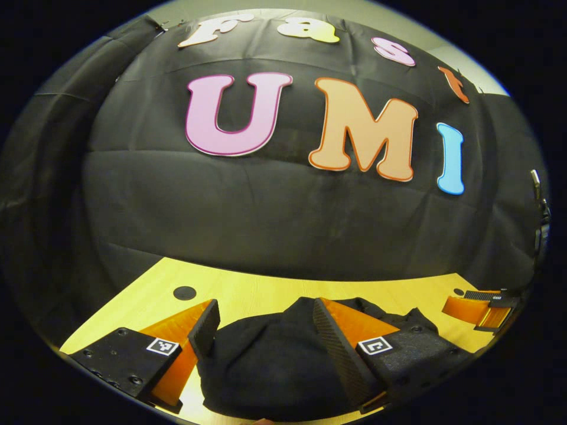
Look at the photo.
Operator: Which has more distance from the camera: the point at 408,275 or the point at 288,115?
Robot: The point at 408,275
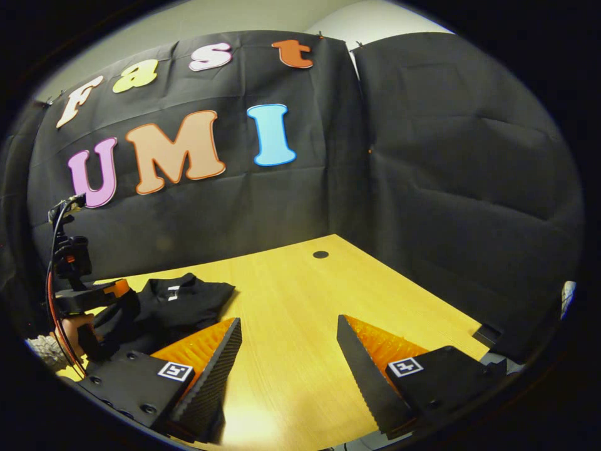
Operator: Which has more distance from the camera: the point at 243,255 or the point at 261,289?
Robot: The point at 243,255
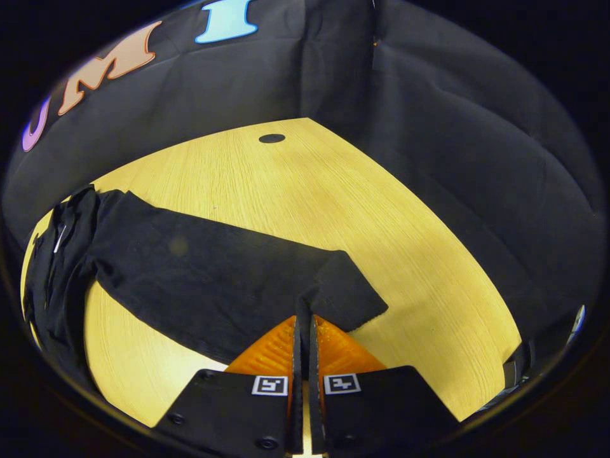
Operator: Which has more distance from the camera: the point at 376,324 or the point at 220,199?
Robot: The point at 220,199
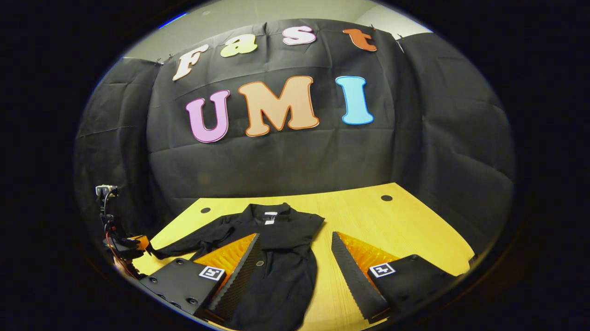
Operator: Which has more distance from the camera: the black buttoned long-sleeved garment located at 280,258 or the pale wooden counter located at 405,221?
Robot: The pale wooden counter
